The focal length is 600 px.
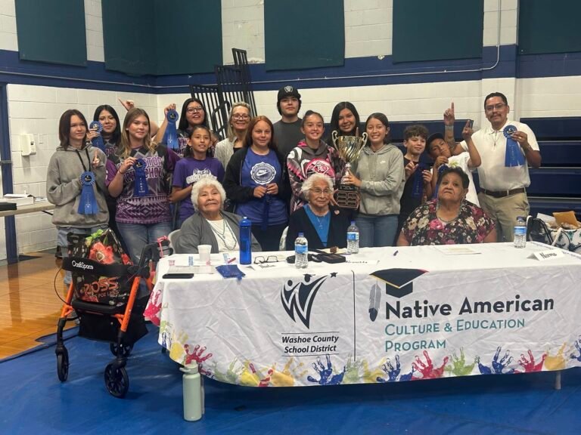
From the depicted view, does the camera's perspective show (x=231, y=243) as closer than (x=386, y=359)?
No

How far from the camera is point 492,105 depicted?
4.06m

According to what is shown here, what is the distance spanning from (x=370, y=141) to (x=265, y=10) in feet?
13.1

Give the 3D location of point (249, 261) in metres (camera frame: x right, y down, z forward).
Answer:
(-0.20, 0.22, 2.99)

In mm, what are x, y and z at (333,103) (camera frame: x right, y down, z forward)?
(520, -1362, 7234)

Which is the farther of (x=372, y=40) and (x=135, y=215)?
(x=372, y=40)

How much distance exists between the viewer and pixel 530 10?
20.9ft

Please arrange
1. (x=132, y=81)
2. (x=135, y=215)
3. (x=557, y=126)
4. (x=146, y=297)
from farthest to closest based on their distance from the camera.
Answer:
(x=132, y=81) > (x=557, y=126) > (x=135, y=215) > (x=146, y=297)

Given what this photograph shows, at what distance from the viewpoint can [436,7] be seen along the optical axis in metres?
6.63

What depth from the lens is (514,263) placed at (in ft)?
9.63

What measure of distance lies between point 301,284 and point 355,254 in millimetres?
501

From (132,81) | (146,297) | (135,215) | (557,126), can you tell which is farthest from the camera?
(132,81)

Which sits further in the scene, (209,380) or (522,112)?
(522,112)

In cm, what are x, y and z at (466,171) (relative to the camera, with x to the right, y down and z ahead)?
(124, -32, 425)

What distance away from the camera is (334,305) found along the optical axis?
9.26 feet

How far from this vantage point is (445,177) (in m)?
3.51

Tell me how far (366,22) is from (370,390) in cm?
508

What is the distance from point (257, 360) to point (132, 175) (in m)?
1.69

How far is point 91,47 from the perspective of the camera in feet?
23.3

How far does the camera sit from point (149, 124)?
406 cm

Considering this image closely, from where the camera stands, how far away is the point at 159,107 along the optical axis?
27.0 feet

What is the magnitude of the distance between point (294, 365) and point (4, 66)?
4.86 meters

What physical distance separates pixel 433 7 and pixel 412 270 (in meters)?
4.66
